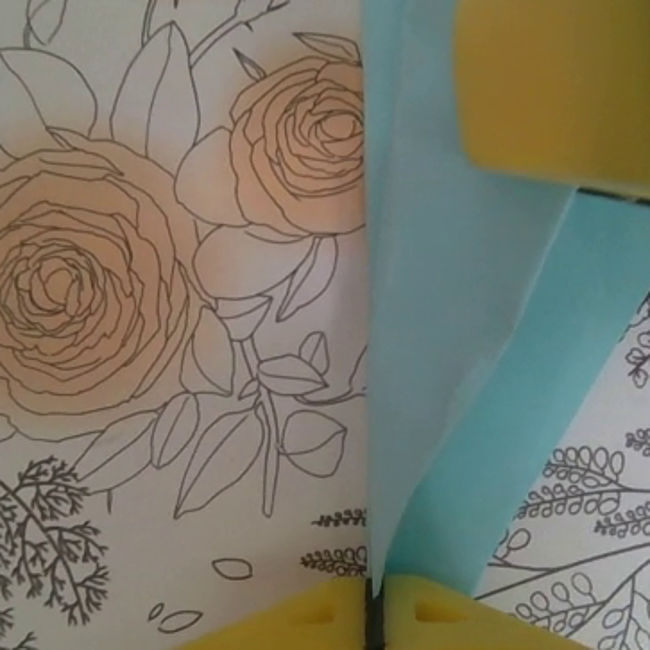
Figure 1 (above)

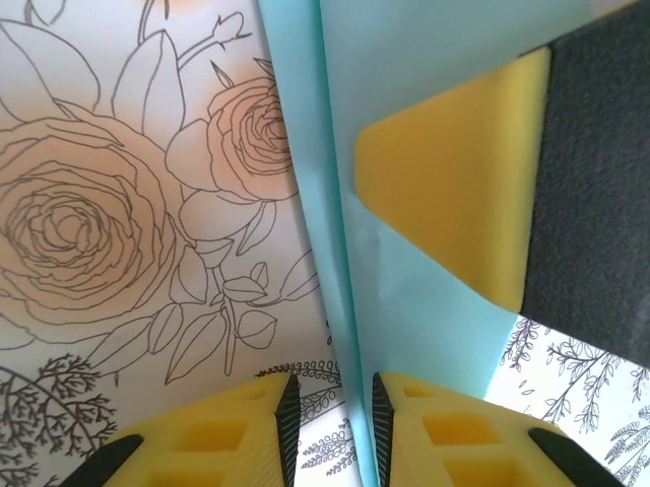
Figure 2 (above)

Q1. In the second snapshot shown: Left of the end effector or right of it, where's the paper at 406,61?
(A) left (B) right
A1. B

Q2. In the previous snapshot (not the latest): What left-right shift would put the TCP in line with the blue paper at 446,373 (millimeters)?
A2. right by 10 mm

